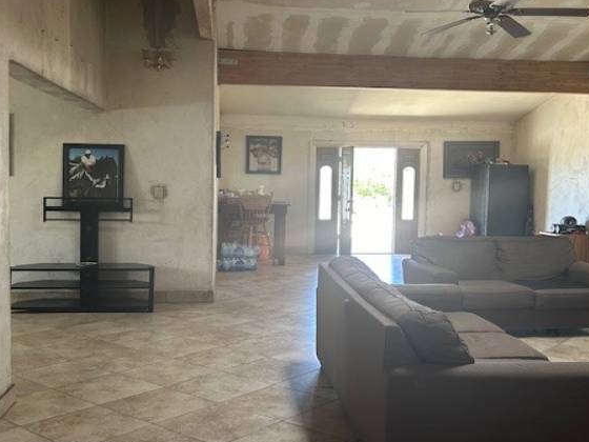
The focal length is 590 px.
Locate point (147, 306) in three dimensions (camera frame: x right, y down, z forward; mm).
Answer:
(-1434, 838, 5868)

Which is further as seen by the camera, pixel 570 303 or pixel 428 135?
pixel 428 135

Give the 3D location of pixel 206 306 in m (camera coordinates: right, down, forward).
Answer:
(-0.89, 0.87, 6.04)

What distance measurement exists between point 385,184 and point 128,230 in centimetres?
960

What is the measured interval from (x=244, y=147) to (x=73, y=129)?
14.4 ft

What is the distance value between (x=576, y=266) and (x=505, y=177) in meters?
4.81

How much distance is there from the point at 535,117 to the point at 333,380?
7.93m

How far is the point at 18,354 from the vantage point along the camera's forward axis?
175 inches

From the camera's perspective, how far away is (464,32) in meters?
6.86

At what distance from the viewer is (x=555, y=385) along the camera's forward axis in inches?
94.2

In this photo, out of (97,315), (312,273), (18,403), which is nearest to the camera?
(18,403)

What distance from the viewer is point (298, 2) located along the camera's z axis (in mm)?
6054

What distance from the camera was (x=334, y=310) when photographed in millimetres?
3446

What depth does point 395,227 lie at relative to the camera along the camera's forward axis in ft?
35.1

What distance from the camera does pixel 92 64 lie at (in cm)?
533

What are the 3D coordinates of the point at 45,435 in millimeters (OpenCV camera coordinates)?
(-1267, 1091, 3094)

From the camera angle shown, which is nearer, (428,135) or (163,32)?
(163,32)

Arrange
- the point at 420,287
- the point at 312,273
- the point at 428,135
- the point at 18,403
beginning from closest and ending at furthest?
the point at 18,403, the point at 420,287, the point at 312,273, the point at 428,135

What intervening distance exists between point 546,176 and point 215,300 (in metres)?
6.18

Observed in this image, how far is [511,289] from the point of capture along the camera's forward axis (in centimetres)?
484

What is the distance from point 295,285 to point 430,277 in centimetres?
266

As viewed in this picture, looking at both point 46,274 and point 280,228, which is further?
point 280,228

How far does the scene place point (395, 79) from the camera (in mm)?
7537
